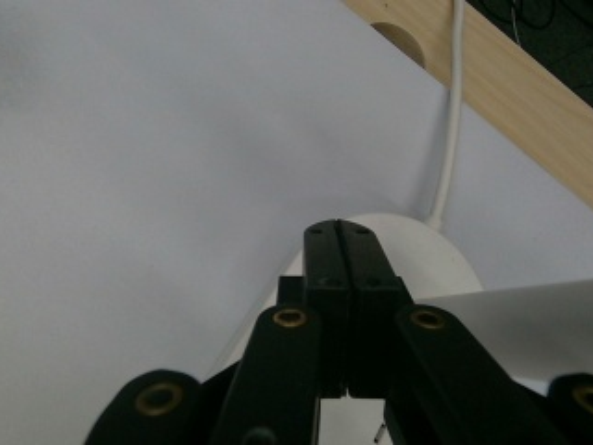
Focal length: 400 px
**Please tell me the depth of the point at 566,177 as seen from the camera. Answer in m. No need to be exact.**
The point at 566,177 sits about 0.27 meters away.

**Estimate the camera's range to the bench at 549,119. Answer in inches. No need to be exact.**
That's 11 inches.

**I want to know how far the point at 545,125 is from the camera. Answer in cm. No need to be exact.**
Approximately 28 centimeters.

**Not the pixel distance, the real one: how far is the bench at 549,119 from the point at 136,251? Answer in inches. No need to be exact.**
Close to 11 inches.

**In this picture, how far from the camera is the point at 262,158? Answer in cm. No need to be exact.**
It's roughly 21 centimeters from the lens.

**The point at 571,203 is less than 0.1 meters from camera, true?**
No

